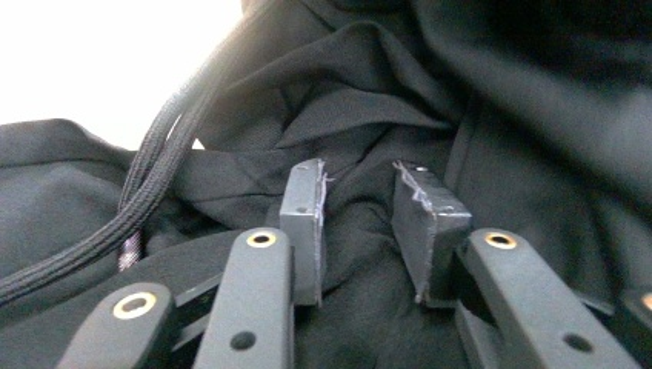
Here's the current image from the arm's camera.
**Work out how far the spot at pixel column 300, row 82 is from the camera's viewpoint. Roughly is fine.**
The spot at pixel column 300, row 82 has a depth from the camera of 13 cm.

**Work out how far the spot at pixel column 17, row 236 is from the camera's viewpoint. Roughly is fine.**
The spot at pixel column 17, row 236 has a depth from the camera of 10 cm.

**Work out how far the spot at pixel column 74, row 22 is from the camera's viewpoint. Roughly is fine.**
The spot at pixel column 74, row 22 has a depth from the camera of 14 cm.

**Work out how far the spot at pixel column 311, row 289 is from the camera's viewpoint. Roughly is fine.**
The spot at pixel column 311, row 289 has a depth from the camera of 8 cm.

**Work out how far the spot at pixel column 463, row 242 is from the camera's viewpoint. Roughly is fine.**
The spot at pixel column 463, row 242 has a depth from the camera of 8 cm.

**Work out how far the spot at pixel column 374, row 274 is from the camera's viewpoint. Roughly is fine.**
The spot at pixel column 374, row 274 has a depth from the camera of 10 cm.

